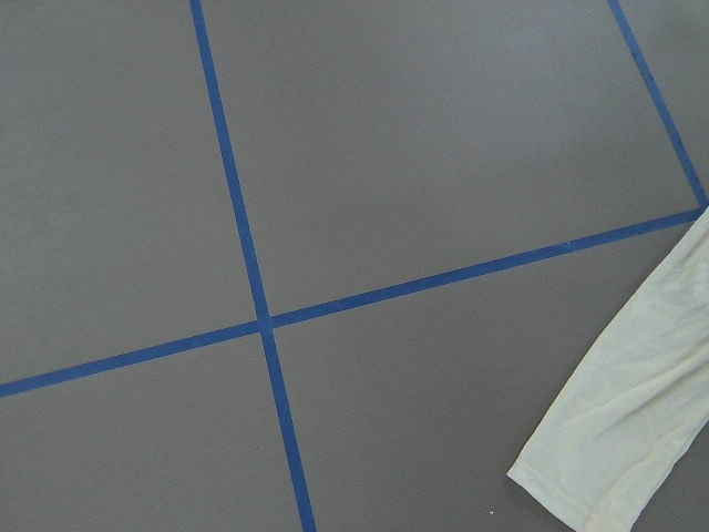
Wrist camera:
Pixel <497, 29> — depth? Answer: 49.7 cm.
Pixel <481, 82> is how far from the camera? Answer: 48.2 cm.
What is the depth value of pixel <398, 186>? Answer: 45.4 cm.
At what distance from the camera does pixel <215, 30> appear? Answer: 48.8 cm.
